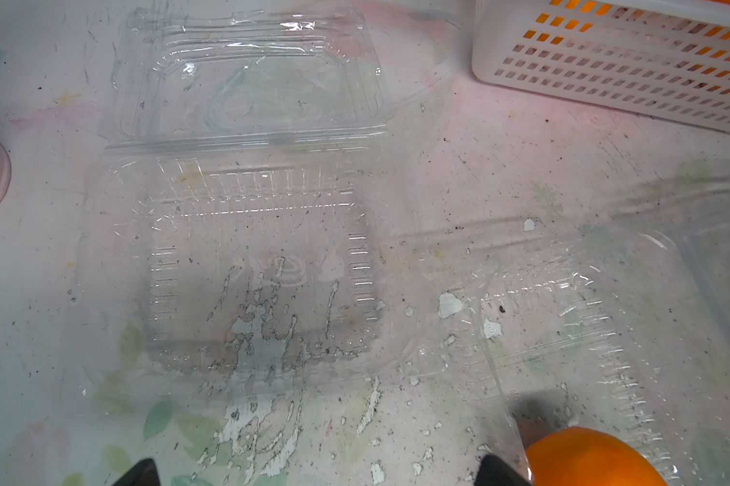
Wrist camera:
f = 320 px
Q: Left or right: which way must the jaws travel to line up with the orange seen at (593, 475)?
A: right
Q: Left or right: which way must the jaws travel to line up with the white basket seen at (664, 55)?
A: right
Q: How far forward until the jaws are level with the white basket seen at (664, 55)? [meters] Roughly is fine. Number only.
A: 0.23
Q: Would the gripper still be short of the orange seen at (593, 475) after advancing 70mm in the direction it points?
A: no
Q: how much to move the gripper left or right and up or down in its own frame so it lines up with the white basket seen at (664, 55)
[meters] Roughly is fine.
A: 0.26 right and 0.12 up
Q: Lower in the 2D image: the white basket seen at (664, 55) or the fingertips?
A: the fingertips
